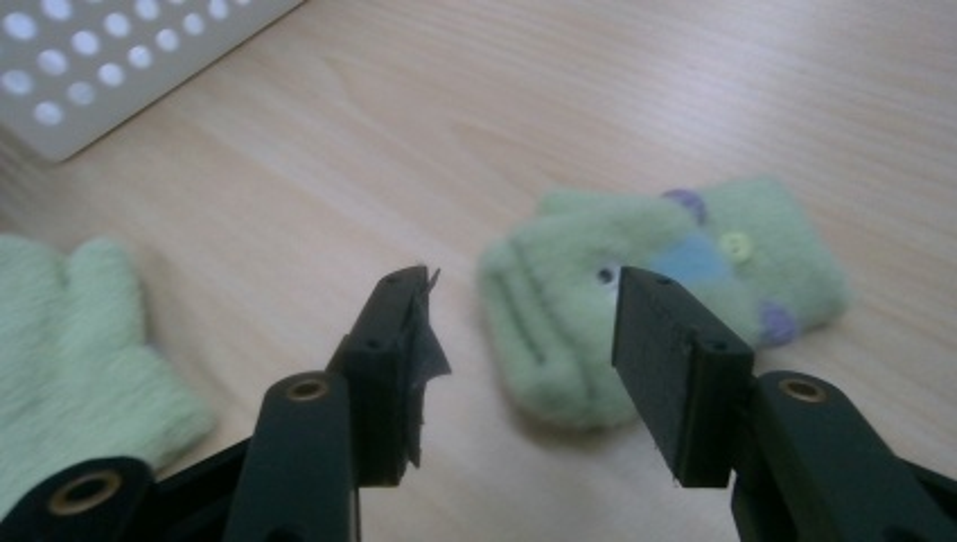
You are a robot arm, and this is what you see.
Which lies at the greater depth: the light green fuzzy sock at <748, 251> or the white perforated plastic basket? The white perforated plastic basket is further.
